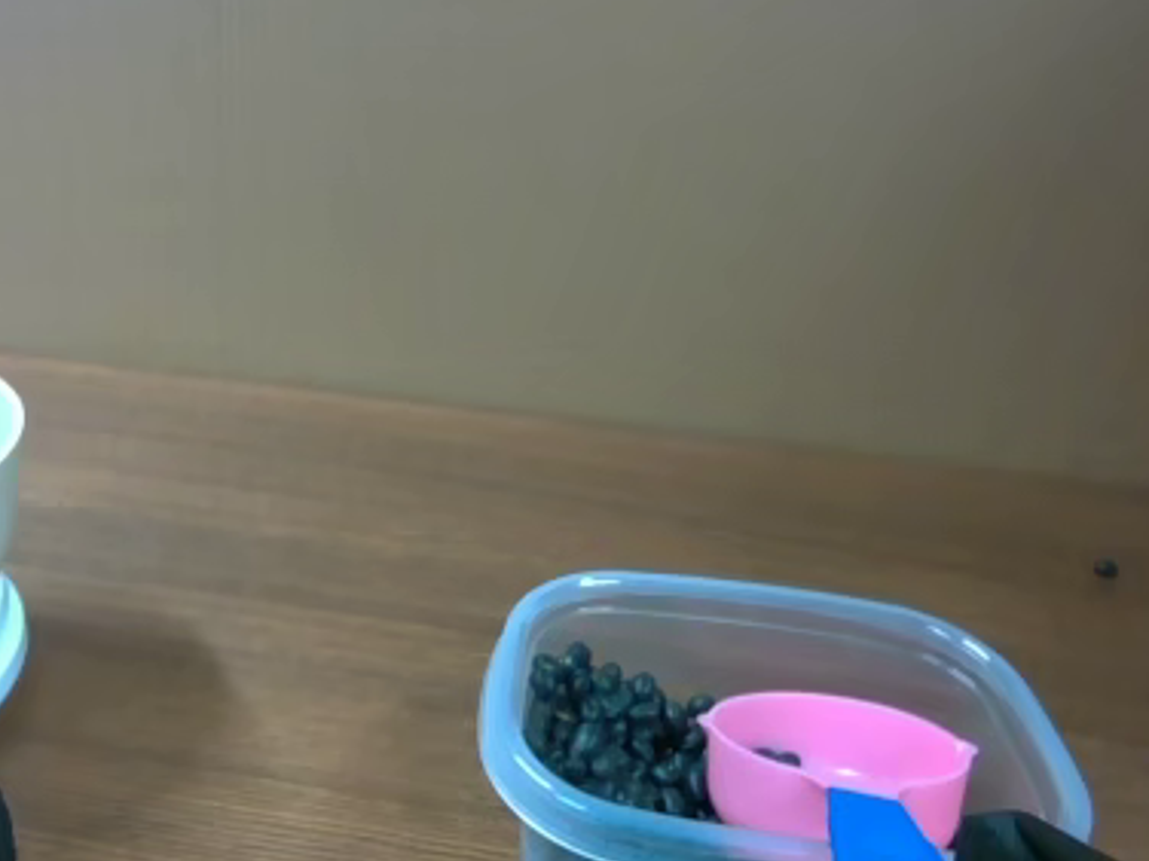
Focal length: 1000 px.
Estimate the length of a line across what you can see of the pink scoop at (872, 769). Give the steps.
Real size ≈ 6.9 cm
Endpoints: (707, 759), (967, 776)
Size in the image = sqrt((967 - 707)^2 + (776 - 759)^2) = 261 px
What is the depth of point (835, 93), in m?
0.530
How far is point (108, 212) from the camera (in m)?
0.601
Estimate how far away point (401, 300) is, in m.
0.607
